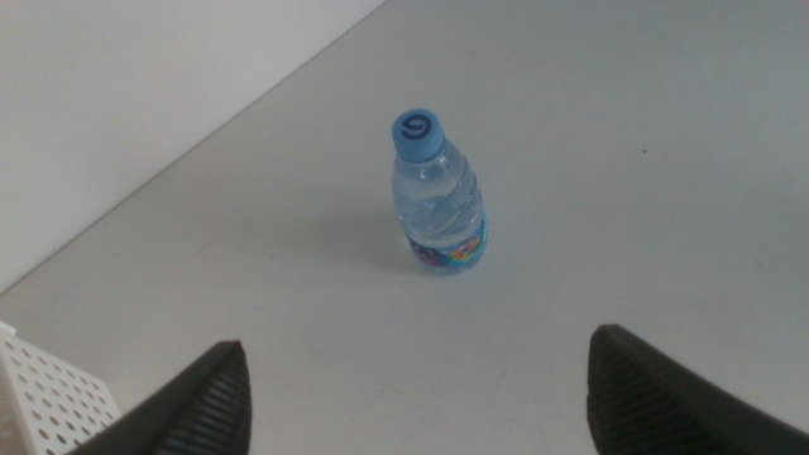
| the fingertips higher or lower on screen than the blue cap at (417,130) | lower |
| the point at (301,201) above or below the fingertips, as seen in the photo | above |
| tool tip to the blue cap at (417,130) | 9.7 in |
